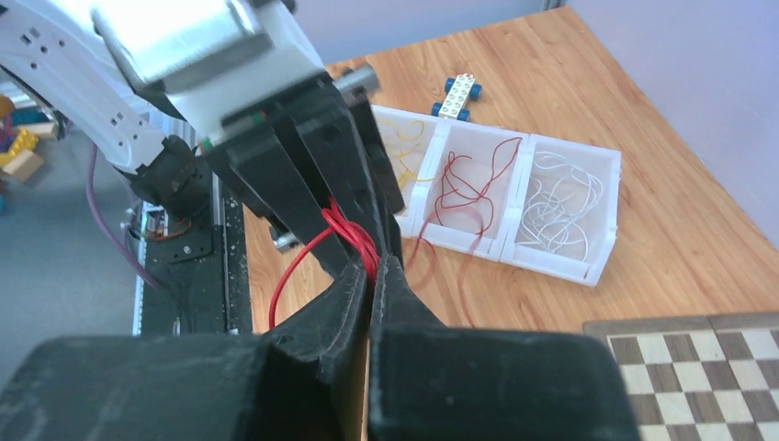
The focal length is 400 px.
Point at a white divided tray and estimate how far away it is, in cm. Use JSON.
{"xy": [542, 216], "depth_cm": 57.4}
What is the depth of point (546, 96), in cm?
69.1
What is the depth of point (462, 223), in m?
0.581
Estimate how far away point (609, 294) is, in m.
0.511
